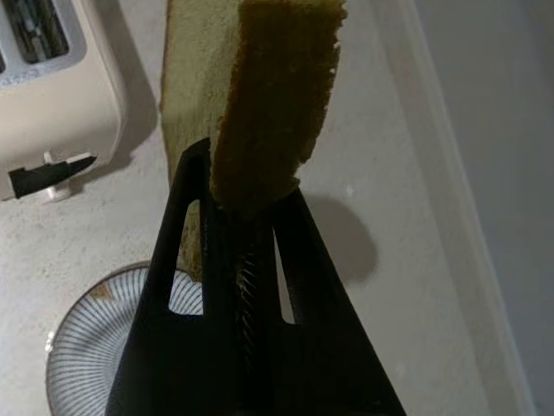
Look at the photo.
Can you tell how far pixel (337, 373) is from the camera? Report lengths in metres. Pixel (337, 373) sits about 0.078 metres away.
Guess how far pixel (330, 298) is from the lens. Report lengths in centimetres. Its depth is about 9.0 centimetres.
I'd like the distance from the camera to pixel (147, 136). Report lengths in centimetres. It's 49.5 centimetres away.
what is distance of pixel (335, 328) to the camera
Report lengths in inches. I'd say 3.3 inches.
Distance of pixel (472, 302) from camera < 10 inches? No.
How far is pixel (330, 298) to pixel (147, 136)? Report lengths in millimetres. Looks like 434 millimetres.
